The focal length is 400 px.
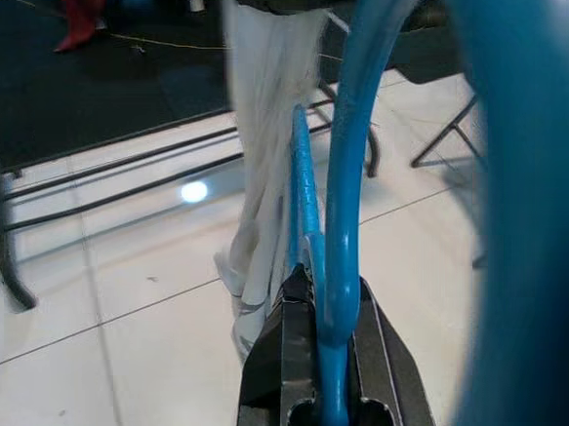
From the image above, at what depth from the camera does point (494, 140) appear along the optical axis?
53 millimetres

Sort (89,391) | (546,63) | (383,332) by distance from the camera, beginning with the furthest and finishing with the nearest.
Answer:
(89,391) > (383,332) > (546,63)

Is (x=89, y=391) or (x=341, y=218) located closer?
(x=341, y=218)

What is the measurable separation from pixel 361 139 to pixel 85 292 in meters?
0.95

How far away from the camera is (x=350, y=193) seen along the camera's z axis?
2.62 inches

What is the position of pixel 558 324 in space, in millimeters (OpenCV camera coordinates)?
(37, 15, 52)

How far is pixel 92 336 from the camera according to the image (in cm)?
82.2

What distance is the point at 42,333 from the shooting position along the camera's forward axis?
82.0 cm

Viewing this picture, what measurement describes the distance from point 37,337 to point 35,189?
0.41 metres

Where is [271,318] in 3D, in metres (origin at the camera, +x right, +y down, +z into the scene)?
(-0.003, 0.021, 0.078)

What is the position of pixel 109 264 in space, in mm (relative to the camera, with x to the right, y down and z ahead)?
(-411, 122, 920)

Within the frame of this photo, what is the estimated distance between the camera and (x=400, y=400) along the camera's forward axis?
63 mm

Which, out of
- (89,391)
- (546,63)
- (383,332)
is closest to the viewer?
(546,63)

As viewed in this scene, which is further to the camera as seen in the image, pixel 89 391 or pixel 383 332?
pixel 89 391

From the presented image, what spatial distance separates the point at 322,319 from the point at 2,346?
3.187 ft

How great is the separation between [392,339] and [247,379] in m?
0.03

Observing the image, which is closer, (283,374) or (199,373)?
(283,374)

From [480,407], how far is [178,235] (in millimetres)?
960

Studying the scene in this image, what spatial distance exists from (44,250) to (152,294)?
0.982ft

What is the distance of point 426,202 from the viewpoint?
107.7 cm

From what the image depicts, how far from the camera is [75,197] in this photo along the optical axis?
1.04m

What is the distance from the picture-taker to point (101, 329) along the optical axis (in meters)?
0.83

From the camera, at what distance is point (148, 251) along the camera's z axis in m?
0.94
